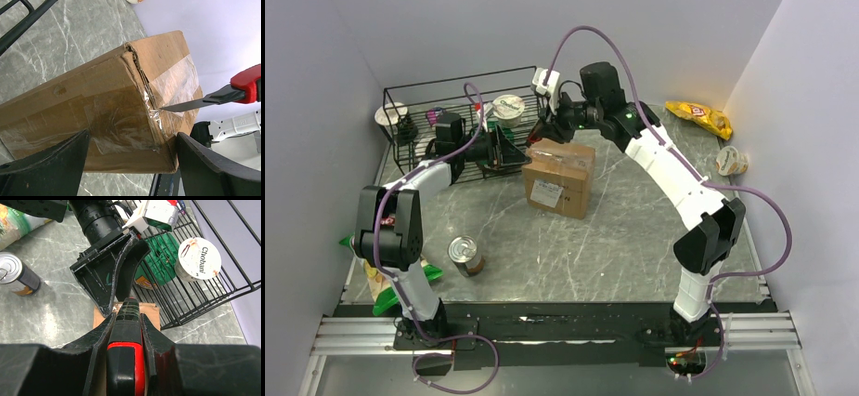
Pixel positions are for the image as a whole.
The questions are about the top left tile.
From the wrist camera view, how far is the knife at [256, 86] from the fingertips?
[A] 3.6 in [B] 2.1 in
[A]

